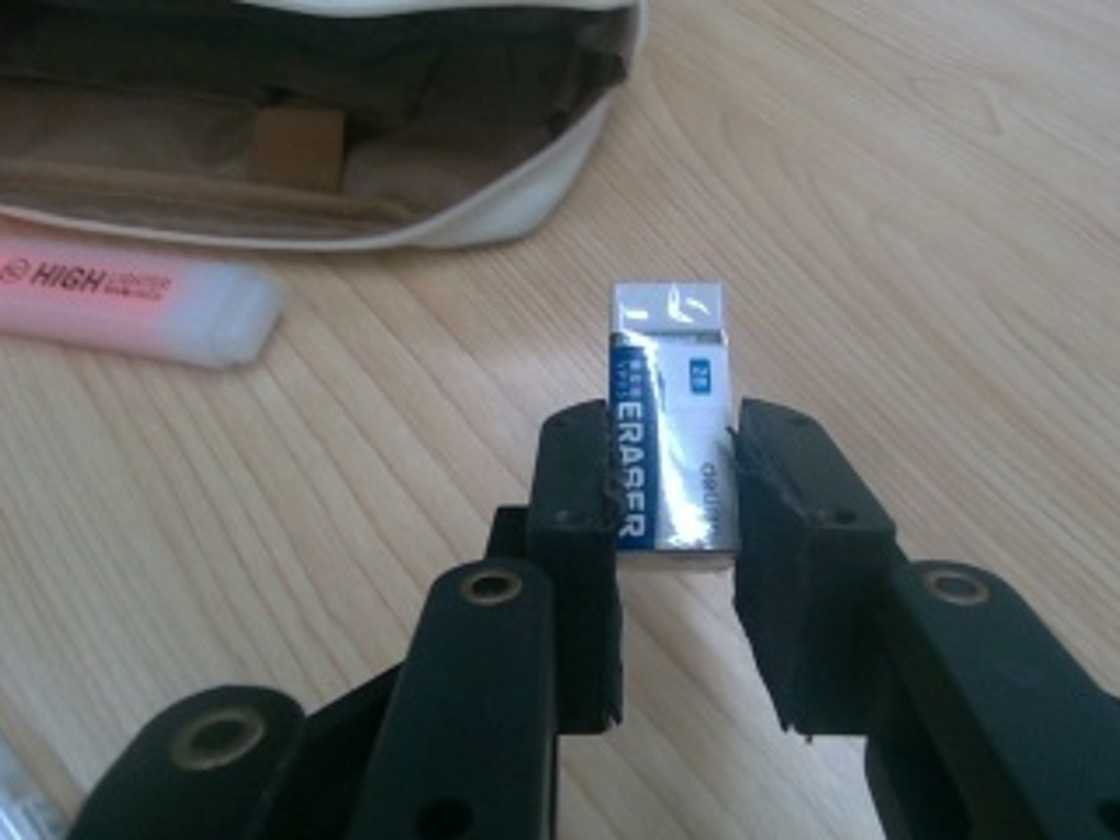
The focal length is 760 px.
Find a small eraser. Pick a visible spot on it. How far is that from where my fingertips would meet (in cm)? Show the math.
Where the fingertips would meet: pixel (668, 463), depth ≈ 11.2 cm
Small eraser: pixel (670, 411), depth ≈ 9.3 cm
Ahead = object depth − fingertip depth = 9.3 − 11.2 = -1.9 cm
Right of the fingertips ≈ -0.1 cm
Down from the fingertips ≈ -0.7 cm
Distance = √(ahead² + right² + down²) = √((-1.9)² + (-0.1)² + (-0.7)²) = 2.0 cm
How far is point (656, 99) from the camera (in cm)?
22.0
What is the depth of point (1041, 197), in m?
0.194
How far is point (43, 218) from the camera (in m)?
0.191
